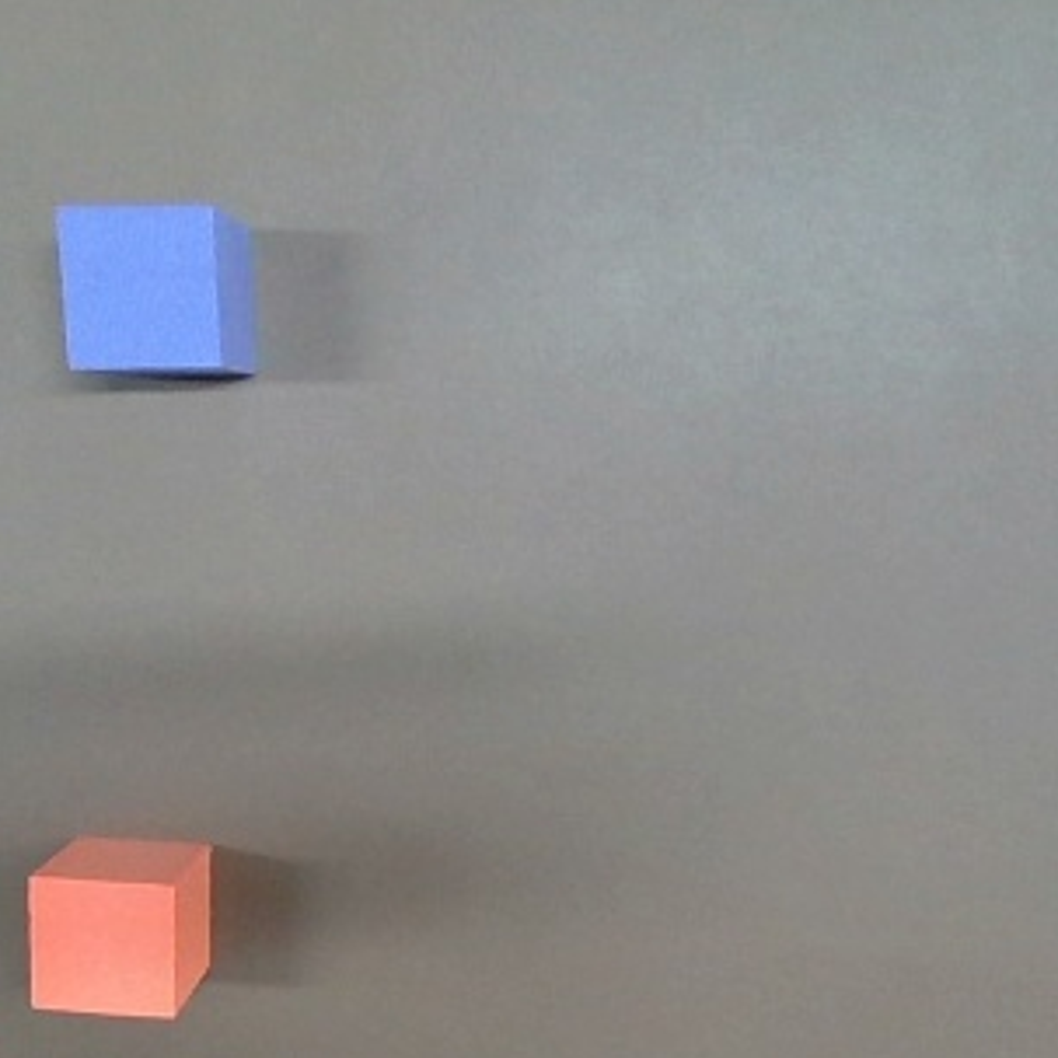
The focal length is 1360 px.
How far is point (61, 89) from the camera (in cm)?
54.9
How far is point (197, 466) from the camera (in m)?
0.586
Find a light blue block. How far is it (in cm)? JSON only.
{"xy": [155, 277], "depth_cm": 51.0}
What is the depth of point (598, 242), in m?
0.562
